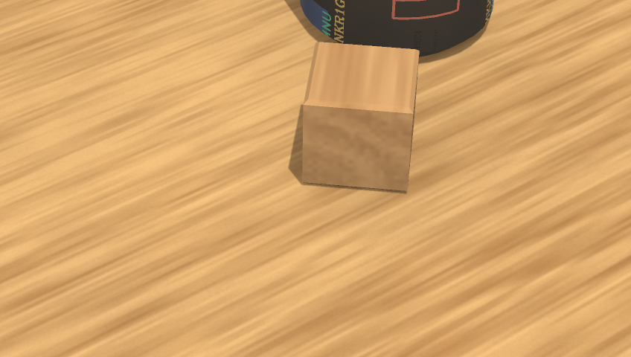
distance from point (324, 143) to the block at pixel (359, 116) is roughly 16 mm
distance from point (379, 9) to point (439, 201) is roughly 78 mm
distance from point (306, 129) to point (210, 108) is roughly 56 mm
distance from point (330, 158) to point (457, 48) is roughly 92 mm
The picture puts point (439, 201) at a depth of 448 mm.
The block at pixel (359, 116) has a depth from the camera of 433 mm.
